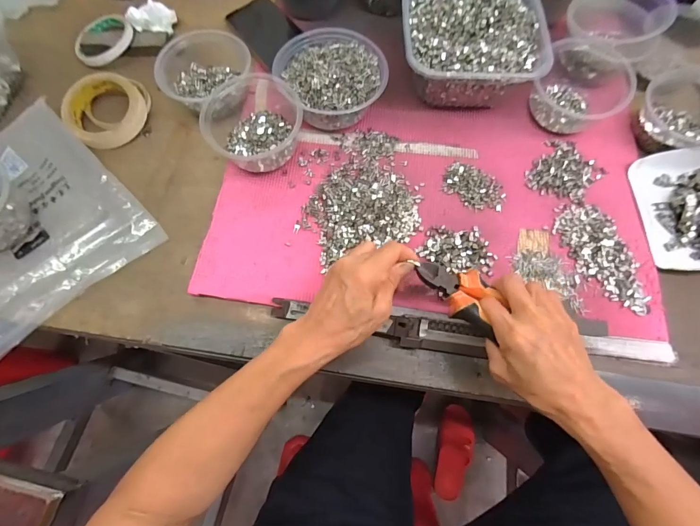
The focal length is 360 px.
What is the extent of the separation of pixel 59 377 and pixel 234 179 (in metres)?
0.638

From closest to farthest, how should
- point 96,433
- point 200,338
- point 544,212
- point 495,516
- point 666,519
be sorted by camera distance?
point 666,519, point 200,338, point 544,212, point 495,516, point 96,433

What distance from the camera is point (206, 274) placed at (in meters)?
0.406

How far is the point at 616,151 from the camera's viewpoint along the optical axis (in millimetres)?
473

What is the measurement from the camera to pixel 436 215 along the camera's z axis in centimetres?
43.8

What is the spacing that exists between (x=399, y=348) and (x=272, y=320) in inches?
5.64

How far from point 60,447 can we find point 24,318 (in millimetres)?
620

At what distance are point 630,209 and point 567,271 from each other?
0.406 ft

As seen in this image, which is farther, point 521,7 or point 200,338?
point 521,7

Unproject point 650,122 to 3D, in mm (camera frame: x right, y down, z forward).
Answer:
(381, -178, 459)

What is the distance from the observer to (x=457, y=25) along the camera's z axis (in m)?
0.466

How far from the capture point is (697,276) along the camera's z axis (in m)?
0.419

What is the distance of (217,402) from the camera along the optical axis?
0.313 meters

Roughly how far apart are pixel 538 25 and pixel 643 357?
1.333 ft

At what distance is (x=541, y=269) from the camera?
413 millimetres

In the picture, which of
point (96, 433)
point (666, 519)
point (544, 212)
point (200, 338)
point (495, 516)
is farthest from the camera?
point (96, 433)

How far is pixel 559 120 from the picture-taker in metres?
0.477

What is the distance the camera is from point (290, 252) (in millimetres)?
419

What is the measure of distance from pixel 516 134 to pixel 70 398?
39.62 inches

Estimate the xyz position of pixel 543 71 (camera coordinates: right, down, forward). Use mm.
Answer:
(229, -226, 428)

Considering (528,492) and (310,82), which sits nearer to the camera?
(310,82)

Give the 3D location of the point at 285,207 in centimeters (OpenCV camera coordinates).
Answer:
(-7.9, -6.7, 43.8)

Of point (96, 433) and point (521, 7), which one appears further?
point (96, 433)
